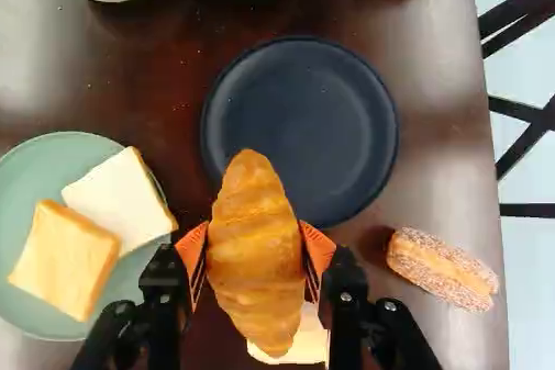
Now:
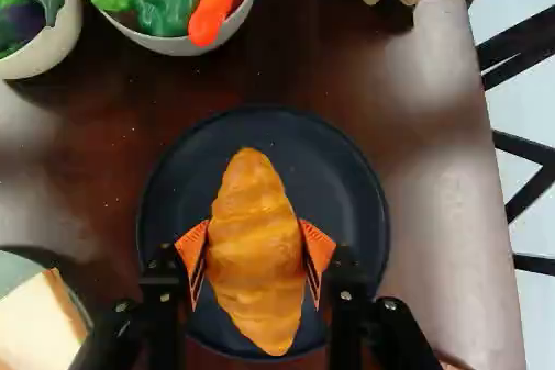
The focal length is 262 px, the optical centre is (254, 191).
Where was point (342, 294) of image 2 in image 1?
on the gripper
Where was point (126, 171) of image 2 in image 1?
[192, 83]
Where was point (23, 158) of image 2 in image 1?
[109, 67]
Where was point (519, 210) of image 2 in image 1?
[509, 165]
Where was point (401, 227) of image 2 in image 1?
[407, 142]
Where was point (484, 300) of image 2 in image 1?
[469, 204]
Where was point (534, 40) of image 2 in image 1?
[527, 9]
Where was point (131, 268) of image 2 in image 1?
[192, 158]
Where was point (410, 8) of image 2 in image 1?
out of view
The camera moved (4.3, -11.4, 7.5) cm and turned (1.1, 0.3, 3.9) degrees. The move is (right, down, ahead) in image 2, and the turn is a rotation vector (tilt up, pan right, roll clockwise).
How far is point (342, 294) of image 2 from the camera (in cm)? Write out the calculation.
Match in image 1: it moves with the camera, so can't triangulate
Depth ≈ 12.3 cm
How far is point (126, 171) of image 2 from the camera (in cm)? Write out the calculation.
Match in image 1: (192, 83)
Lens distortion: small
With the camera's turn undone = (192, 83) rotated by (-1.1, -0.3, -3.9) degrees = (184, 93)
Parallax in y = 93 - 171 = -78 px
Pixels from centre = 93 - 191 = -98 px
Depth = (focal length × move down - pixels from centre × move ahead) / parallax = (262 × (-11.4) - (-98) × 7.5) / (-78) = (-2986.8 - (-735)) / (-78) = -2251.8 / (-78) = 28.9 cm
